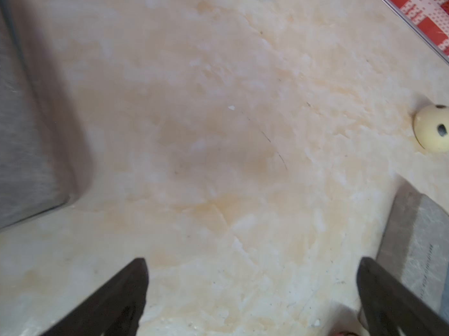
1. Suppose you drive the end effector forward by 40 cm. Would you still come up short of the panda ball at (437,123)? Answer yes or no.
no
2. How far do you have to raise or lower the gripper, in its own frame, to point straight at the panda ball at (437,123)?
down by 0.8 in
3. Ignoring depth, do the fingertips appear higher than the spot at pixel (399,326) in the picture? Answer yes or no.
yes
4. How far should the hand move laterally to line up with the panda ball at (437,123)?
right by 10.3 in
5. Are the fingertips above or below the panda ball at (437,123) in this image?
below
